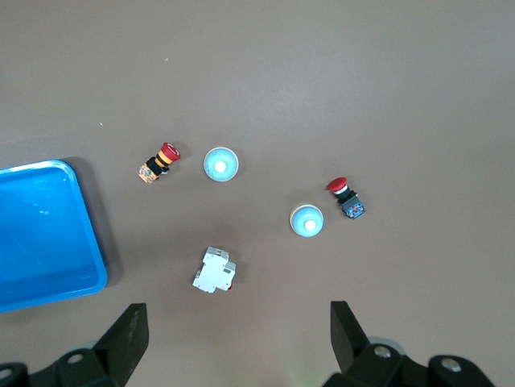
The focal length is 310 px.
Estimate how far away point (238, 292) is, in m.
0.645
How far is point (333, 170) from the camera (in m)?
0.602
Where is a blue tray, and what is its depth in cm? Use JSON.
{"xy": [51, 258], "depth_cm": 61.1}
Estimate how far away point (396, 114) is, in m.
0.585
